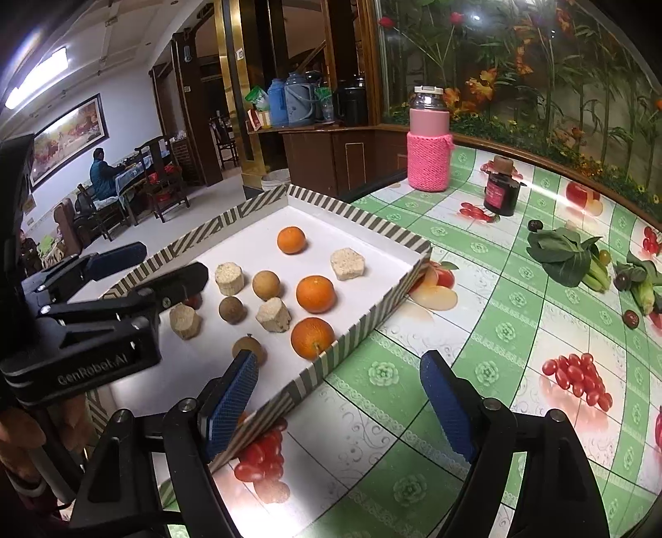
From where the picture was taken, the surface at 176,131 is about 3090 mm away.
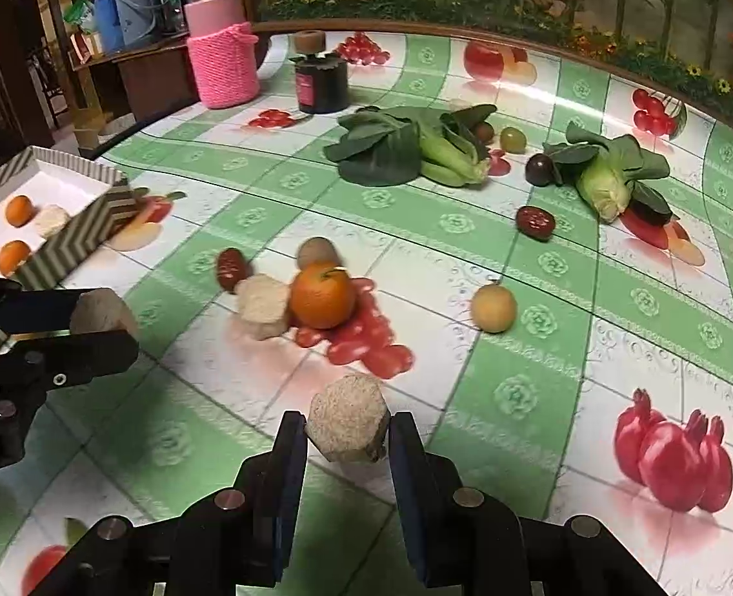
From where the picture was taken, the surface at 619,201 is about 247 mm away.
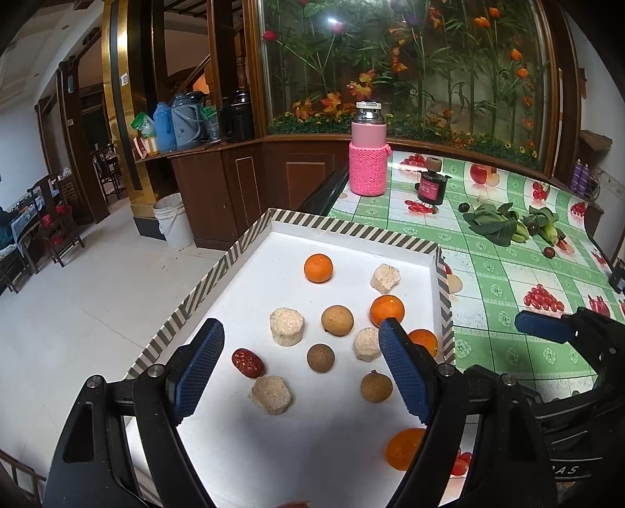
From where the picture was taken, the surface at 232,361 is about 171 mm away.
